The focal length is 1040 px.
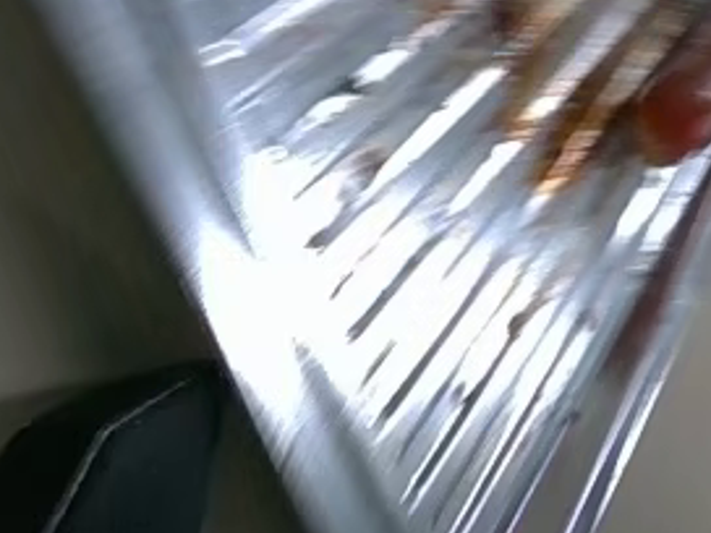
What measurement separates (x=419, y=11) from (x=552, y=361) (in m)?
0.060

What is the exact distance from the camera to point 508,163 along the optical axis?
6.33 inches

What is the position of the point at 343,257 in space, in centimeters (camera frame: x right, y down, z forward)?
(-0.1, -0.1, 12.5)

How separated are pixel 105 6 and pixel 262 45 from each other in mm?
29

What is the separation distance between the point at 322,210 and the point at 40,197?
0.126 feet

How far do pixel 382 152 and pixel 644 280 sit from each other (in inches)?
3.22

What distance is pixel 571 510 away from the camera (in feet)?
0.520

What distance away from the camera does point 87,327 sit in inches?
3.73

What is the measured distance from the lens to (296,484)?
0.098 meters

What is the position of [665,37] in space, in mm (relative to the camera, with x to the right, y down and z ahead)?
(66, -49, 215)

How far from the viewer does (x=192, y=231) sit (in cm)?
9.4

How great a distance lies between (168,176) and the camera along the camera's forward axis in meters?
0.092

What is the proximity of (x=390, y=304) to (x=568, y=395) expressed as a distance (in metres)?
0.049

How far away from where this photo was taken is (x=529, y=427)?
0.157 meters

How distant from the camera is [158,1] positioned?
0.327ft

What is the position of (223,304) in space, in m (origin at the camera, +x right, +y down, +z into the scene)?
(-0.012, 0.004, 0.095)

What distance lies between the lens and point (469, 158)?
5.98 inches
